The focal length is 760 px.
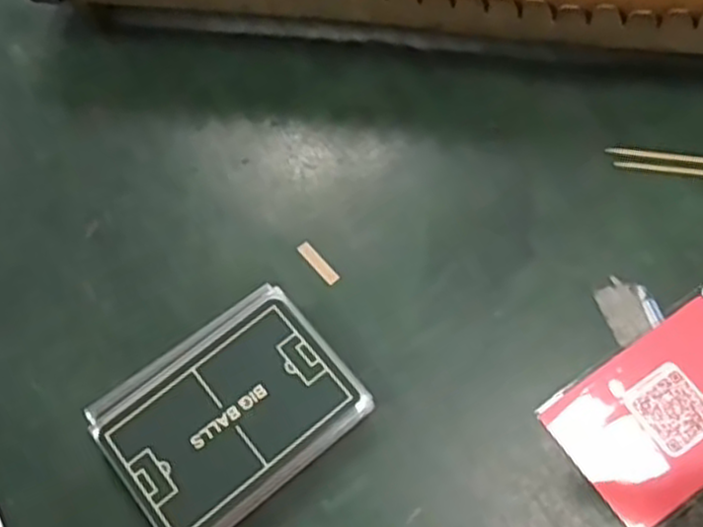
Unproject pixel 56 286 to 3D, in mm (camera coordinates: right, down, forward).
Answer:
(-124, 10, 316)

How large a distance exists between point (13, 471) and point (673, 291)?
269 mm

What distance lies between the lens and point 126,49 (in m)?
0.370

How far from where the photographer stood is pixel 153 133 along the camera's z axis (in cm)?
34.9

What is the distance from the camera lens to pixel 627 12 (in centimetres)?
32.2

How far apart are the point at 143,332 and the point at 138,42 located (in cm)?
15.2

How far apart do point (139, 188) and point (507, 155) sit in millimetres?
164

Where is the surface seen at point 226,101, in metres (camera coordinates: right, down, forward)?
(-0.059, -0.077, 0.357)

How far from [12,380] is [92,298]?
4.5 centimetres

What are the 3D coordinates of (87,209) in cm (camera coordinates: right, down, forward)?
(-11.6, -2.4, 33.1)

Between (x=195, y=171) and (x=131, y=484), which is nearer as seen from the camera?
(x=131, y=484)

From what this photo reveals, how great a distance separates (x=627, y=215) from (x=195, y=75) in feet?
0.682

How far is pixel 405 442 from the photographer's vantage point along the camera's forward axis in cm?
29.0

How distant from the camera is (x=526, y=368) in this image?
11.97 inches

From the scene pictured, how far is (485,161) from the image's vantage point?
0.339m

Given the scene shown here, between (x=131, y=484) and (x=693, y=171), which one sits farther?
(x=693, y=171)

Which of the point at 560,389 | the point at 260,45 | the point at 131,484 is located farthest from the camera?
the point at 260,45

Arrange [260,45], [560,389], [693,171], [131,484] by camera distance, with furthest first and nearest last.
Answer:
[260,45]
[693,171]
[560,389]
[131,484]

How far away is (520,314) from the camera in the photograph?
0.314 metres

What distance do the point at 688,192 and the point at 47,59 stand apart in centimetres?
30.3

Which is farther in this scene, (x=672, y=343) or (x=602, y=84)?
(x=602, y=84)

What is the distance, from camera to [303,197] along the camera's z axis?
1.097 feet

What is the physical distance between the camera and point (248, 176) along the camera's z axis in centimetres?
33.9
